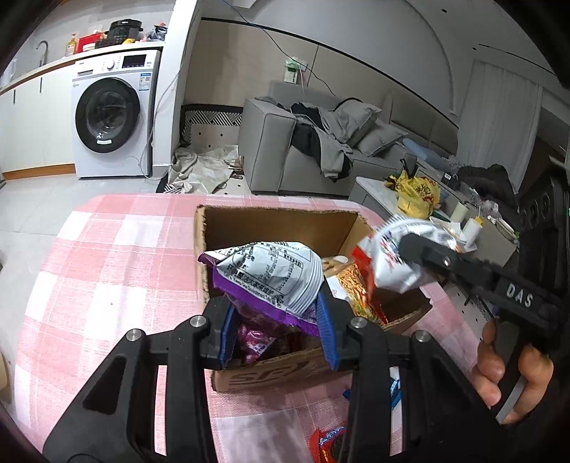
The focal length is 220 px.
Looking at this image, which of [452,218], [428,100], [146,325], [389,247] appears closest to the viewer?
[389,247]

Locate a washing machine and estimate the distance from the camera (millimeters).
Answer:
[114, 114], 1160 millimeters

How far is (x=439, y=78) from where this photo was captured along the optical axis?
2.199 metres

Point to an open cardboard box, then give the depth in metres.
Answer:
[274,221], 0.297 metres

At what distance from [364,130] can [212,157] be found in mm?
1493

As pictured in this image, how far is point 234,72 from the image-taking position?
1.739 m

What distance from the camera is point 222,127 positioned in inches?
81.57

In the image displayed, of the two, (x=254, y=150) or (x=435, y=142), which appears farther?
(x=435, y=142)

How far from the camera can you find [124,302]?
0.239 metres

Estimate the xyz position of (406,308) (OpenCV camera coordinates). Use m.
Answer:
(0.164, 0.108, 0.234)

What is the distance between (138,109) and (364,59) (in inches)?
95.14

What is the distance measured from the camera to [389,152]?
200.5 cm

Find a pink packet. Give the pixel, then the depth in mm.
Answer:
(255,342), 134 mm

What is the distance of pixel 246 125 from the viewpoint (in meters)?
1.816

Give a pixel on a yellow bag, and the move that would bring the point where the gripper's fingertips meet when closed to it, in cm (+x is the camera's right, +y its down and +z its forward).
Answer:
(417, 192), offset (76.9, -21.1, 91.3)

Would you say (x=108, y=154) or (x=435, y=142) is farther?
(x=435, y=142)

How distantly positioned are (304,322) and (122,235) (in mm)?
379

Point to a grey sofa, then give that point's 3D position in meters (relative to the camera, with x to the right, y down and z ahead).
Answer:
[268,145], at (-0.070, -0.542, 1.452)

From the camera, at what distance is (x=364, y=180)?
1.271 meters

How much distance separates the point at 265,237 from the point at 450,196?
1544mm

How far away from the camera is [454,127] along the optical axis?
2.740m

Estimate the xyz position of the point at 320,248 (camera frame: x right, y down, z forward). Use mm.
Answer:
(67, 39, 354)
